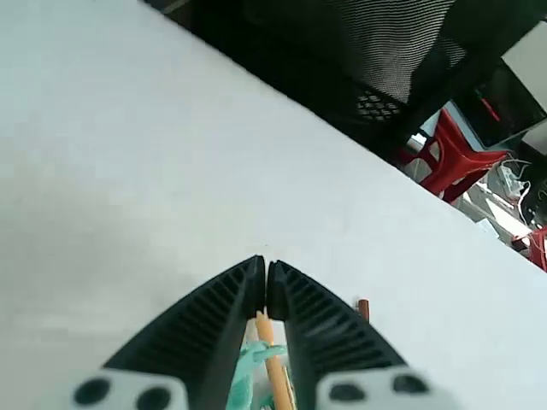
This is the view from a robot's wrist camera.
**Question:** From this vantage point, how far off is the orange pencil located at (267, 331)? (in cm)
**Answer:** 29.6 cm.

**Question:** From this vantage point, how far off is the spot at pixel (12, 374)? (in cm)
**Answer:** 22.5 cm.

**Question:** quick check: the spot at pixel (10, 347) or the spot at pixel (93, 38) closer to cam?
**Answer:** The spot at pixel (10, 347).

